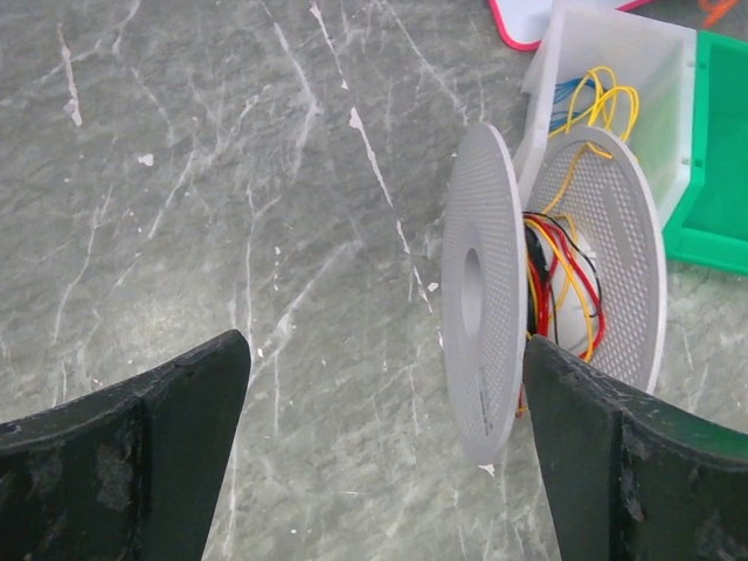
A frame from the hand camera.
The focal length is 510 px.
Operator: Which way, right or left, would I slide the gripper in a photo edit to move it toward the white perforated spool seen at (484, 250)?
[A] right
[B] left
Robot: [A]
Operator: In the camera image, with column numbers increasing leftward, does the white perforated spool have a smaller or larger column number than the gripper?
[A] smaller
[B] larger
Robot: [A]
